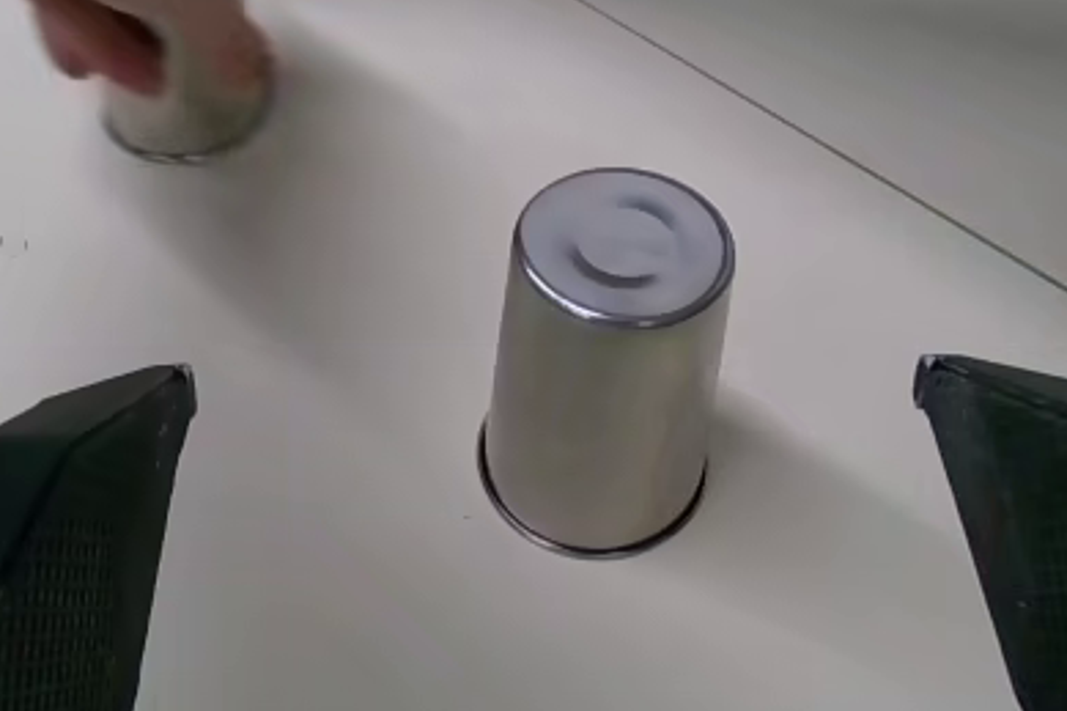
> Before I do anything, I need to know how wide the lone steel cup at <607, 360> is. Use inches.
1.8 inches.
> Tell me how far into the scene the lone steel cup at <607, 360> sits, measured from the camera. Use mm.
210 millimeters.
